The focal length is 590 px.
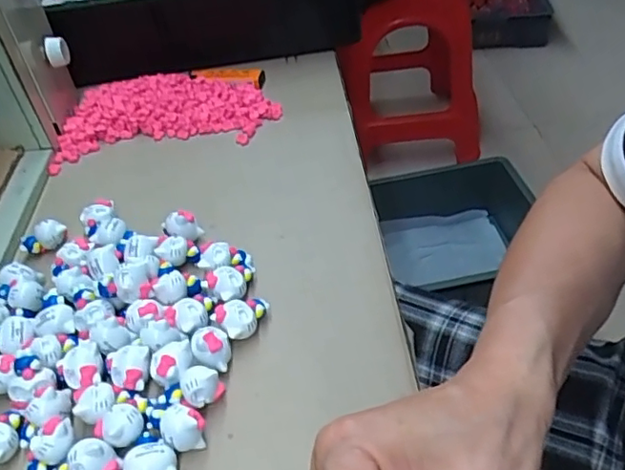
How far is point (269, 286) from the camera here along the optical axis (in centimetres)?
40.5

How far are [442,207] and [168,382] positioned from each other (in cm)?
110.0

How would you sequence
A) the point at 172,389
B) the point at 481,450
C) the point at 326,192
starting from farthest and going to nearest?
1. the point at 326,192
2. the point at 172,389
3. the point at 481,450

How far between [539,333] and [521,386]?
1.46 inches

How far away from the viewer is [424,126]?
4.948ft

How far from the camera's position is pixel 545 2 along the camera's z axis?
2.01 metres

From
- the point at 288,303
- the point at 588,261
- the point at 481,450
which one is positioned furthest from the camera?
the point at 288,303

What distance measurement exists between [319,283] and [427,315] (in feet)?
0.47

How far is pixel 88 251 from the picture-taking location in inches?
16.36

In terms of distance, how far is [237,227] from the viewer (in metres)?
0.45

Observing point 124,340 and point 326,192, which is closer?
point 124,340

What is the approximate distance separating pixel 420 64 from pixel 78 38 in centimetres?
131.6

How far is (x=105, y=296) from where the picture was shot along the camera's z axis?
37.7cm

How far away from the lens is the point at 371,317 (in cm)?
37.8

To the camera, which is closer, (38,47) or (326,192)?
(326,192)

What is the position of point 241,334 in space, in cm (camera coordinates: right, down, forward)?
(-4.3, 6.1, 35.6)

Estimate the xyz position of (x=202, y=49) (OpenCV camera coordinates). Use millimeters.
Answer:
(-115, -195, 618)

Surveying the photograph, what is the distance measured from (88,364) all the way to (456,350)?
0.29 meters

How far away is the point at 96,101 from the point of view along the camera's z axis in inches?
22.45

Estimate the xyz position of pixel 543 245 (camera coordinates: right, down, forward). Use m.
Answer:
(0.125, 0.005, 0.315)

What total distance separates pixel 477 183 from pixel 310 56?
2.608 feet

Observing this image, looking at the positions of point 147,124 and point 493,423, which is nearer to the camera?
point 493,423

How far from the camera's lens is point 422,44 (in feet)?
5.47
